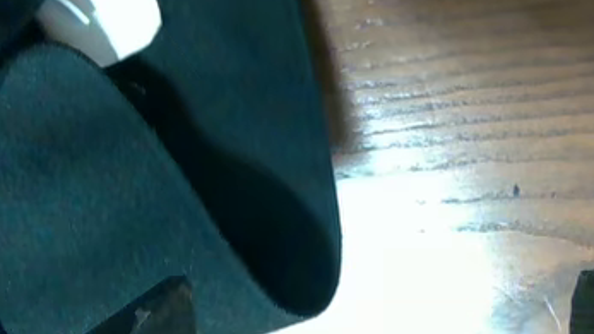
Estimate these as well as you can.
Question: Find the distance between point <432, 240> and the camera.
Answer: Around 0.17m.

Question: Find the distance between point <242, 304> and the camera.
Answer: Around 0.17m.

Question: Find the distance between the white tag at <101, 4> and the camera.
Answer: Around 0.16m.

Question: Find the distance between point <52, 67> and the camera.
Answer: Around 0.16m.

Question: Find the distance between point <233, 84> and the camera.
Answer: Around 0.16m.

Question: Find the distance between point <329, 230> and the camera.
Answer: Around 0.17m.

